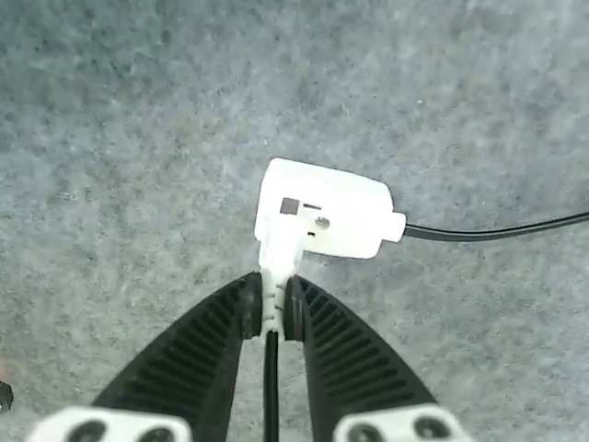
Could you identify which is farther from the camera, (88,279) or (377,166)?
(88,279)

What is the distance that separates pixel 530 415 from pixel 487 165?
154 millimetres

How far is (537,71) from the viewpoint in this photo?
0.477 feet

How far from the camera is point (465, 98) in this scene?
151 mm

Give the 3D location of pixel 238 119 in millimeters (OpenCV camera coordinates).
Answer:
(-25, -39, 160)

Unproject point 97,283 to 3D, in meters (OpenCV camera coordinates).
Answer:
(-0.100, 0.030, 0.201)

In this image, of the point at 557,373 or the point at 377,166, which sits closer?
the point at 377,166

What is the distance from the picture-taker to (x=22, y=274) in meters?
0.203

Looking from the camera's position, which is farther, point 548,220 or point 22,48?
point 548,220

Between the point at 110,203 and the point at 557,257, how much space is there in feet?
0.639

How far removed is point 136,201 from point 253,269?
59 millimetres

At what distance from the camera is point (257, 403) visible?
0.769 ft

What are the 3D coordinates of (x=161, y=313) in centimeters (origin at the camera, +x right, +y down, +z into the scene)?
(-7.1, 4.6, 20.8)

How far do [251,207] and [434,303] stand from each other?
9.6cm

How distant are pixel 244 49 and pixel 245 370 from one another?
0.160m

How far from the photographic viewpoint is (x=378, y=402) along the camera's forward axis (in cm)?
8.3

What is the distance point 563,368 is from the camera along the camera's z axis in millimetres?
210

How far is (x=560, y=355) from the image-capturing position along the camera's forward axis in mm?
206

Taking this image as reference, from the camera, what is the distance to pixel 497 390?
8.66 inches

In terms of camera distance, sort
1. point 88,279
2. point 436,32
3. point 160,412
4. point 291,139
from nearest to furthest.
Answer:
point 160,412
point 436,32
point 291,139
point 88,279

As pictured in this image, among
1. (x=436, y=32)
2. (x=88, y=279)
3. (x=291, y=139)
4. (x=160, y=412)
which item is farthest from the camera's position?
(x=88, y=279)

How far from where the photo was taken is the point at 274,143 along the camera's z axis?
163 millimetres

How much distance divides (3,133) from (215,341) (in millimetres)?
138
